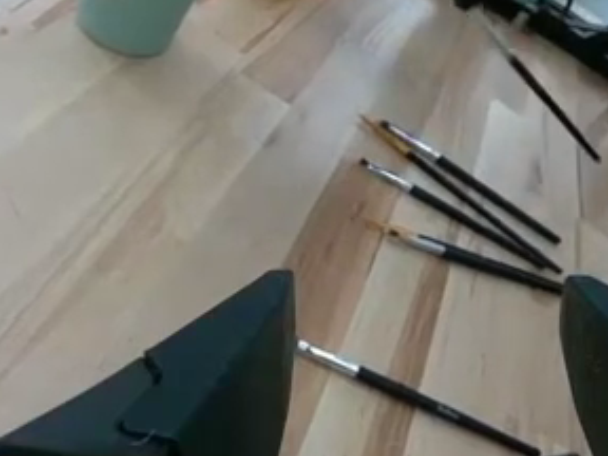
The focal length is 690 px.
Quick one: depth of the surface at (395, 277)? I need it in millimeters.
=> 379 mm from the camera.
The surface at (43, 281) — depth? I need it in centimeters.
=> The depth is 28.9 cm.
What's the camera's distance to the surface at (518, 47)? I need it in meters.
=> Its depth is about 0.687 m.
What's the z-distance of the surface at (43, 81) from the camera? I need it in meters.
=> Approximately 0.363 m.
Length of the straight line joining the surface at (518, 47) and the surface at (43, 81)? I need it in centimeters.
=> That's roughly 49.5 cm.
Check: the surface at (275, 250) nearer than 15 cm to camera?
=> No.
